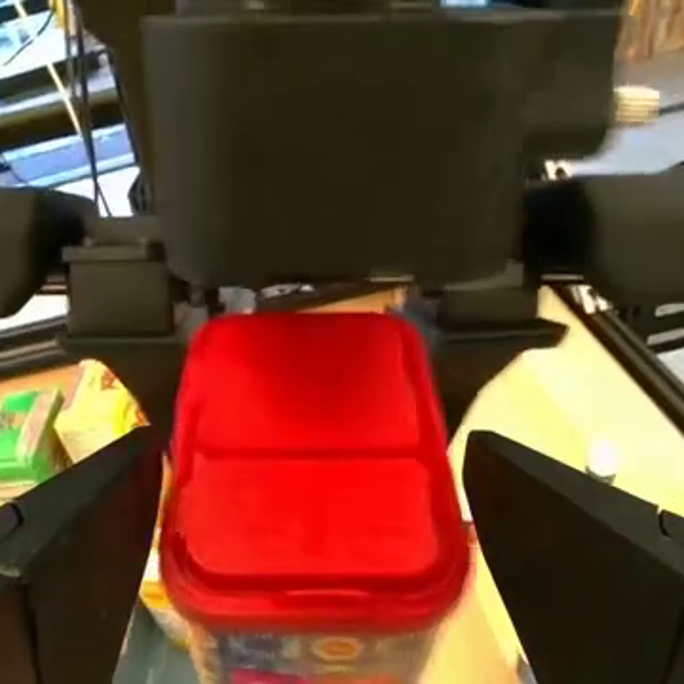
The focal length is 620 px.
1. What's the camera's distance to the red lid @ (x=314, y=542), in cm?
8.6
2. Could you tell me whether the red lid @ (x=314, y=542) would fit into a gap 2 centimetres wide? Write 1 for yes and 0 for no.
0
